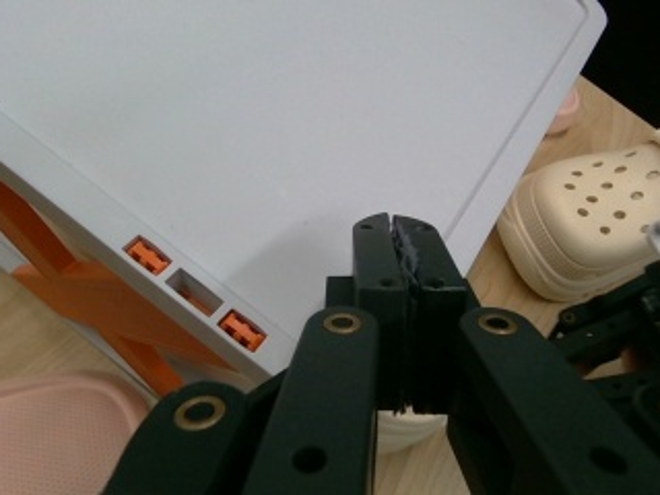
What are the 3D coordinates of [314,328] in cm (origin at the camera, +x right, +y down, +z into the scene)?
(-0.2, 1.3, 7.1)

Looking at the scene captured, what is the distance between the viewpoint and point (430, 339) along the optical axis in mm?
79

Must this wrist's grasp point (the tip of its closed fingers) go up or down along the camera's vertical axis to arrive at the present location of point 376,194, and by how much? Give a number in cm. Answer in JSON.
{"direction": "up", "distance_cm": 2.2}

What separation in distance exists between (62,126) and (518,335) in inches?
4.48

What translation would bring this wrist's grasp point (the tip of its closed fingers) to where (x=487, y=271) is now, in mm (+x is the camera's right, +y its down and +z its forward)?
(107, 11, 224)

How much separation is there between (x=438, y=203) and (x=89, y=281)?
10.8cm

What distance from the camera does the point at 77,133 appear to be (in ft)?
0.371

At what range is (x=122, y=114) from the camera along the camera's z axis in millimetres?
119

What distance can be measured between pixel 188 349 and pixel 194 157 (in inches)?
2.13

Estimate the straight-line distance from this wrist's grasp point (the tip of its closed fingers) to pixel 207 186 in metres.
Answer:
0.051

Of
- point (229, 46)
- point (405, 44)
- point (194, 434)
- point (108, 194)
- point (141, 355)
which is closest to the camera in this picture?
point (194, 434)

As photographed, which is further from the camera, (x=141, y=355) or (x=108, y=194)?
(x=141, y=355)

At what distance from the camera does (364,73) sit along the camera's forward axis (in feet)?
0.495

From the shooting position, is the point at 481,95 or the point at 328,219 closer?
the point at 328,219

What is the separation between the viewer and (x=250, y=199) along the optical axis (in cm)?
11.6

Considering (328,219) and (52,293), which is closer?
(328,219)

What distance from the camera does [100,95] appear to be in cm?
12.0

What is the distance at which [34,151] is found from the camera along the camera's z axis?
0.343 ft

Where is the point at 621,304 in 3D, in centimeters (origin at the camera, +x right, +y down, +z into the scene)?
(14.2, 2.8, 21.1)

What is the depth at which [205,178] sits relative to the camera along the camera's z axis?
0.380ft

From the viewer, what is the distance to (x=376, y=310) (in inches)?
3.05

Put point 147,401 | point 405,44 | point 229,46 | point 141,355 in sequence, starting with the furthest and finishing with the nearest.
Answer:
point 147,401
point 141,355
point 405,44
point 229,46

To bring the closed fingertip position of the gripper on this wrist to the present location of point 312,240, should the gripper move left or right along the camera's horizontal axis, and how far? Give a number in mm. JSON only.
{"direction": "left", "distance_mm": 18}

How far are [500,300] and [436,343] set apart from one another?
270 millimetres

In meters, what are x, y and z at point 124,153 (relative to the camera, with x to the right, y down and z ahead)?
(-0.051, -0.023, 0.114)

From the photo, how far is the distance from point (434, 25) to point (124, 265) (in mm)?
147

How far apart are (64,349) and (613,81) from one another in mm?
860
